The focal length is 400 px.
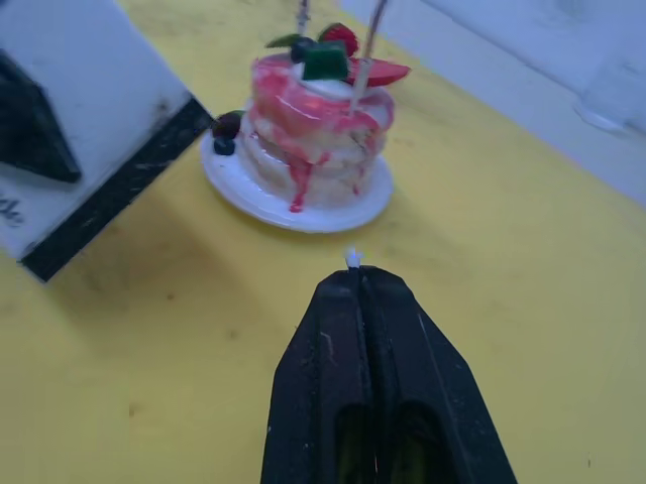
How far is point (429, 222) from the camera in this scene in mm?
267

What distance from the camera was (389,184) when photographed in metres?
0.25

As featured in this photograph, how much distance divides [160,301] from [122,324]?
0.059ft

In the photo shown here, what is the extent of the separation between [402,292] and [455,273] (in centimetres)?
17.6

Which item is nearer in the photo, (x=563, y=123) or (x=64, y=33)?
(x=64, y=33)

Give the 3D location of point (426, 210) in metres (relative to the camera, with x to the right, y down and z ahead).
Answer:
(0.072, -0.020, 0.275)

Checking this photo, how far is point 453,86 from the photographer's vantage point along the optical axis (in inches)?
16.91

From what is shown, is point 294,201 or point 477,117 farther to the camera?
point 477,117

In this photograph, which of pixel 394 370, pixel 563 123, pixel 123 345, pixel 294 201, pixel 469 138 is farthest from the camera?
pixel 563 123

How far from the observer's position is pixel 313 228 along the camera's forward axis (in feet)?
0.71

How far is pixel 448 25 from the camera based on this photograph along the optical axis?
618 millimetres

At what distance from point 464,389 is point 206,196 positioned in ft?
0.64

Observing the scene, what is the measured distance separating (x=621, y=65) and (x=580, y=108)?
6.8cm

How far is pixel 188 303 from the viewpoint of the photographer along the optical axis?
18.1cm

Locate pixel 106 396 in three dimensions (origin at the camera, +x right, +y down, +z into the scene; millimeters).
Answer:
(-83, 60, 147)

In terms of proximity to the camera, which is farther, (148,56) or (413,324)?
(148,56)

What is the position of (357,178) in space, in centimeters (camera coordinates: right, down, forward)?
(1.9, -3.4, 22.3)

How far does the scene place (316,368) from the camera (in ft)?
0.21

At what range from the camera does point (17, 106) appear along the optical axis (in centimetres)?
12.1

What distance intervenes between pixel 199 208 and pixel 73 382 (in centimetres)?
10.6

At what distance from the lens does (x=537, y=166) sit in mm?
366

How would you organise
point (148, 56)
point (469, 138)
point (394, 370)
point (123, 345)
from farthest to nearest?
1. point (469, 138)
2. point (123, 345)
3. point (148, 56)
4. point (394, 370)

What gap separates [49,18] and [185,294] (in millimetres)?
116
